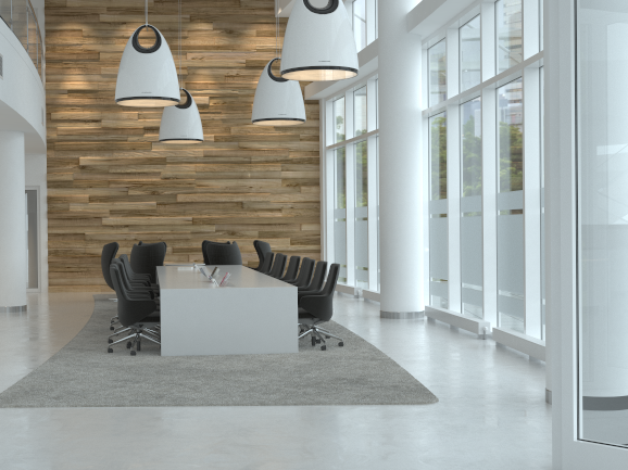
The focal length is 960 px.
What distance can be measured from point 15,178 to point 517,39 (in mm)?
8848

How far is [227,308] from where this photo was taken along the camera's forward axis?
1045cm

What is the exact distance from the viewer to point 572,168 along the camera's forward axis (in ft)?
17.6

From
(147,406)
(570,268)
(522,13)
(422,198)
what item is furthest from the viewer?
(422,198)

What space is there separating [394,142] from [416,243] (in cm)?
156

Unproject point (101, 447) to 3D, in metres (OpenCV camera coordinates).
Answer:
(-1.35, 1.36, 6.05)

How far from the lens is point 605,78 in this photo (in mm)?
5269

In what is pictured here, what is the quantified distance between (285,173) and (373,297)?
5280mm

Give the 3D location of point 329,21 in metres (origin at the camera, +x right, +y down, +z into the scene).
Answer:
(0.16, -2.31, 10.45)

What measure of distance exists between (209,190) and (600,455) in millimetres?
16925

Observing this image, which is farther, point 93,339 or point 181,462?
point 93,339

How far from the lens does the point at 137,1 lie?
841 inches

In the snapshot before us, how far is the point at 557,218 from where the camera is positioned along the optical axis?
5.49 m

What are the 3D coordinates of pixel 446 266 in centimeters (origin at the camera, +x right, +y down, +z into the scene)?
(197, 47, 1467)

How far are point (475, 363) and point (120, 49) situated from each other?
46.0 ft

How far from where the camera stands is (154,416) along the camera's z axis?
7.08 meters

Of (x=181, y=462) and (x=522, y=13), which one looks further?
(x=522, y=13)

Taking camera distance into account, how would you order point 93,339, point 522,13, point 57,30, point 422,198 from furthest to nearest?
point 57,30
point 422,198
point 93,339
point 522,13

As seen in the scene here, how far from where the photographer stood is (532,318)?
35.5ft

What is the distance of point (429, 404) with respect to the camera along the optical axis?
760 cm

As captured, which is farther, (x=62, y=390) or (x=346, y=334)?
(x=346, y=334)

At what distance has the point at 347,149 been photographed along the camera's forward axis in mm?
20160

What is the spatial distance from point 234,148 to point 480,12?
1012 cm
